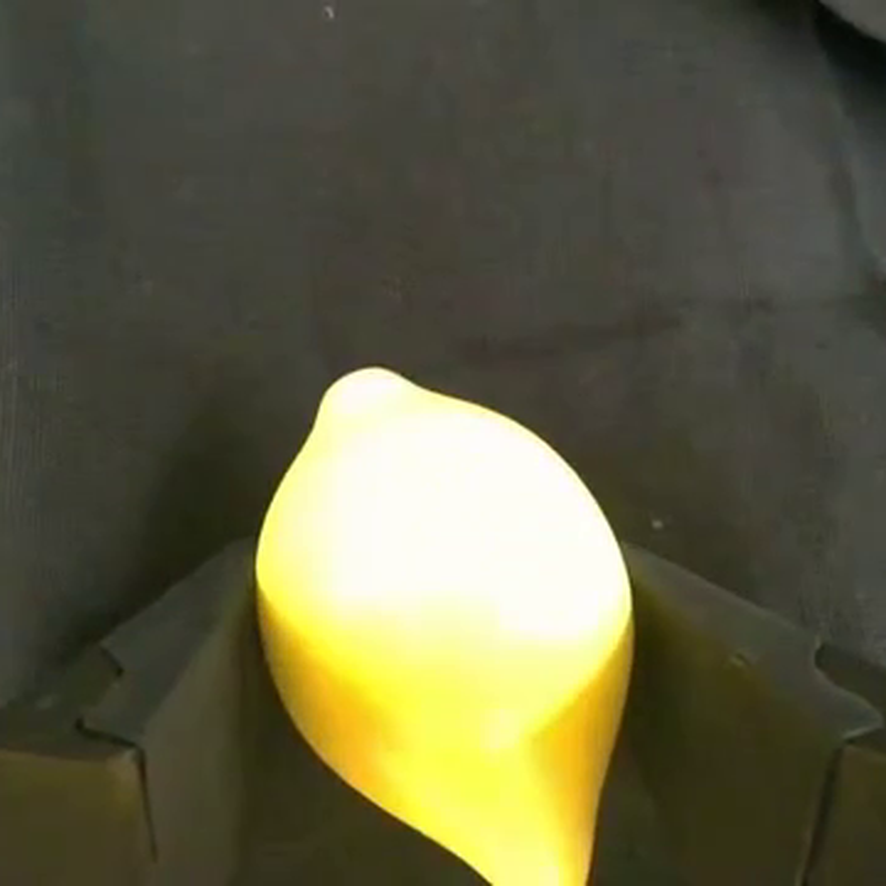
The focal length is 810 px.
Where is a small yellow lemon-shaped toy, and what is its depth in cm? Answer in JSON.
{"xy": [444, 601], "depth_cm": 8.1}
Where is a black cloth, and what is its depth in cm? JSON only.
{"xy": [18, 237], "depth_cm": 10.6}
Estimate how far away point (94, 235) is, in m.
0.108
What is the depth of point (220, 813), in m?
0.081
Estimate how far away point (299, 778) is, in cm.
9.8
